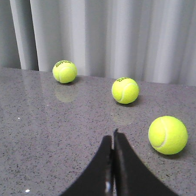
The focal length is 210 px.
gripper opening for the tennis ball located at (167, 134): 6.7 centimetres
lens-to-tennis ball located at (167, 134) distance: 35.0 centimetres
